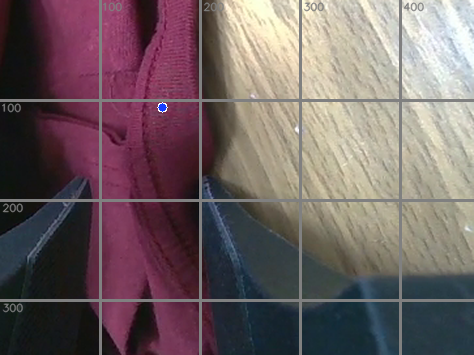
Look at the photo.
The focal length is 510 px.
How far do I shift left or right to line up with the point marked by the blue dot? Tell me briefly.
Looks like 0.5 cm right.
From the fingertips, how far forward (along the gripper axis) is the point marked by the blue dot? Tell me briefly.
Roughly 1.3 cm ahead of the tips.
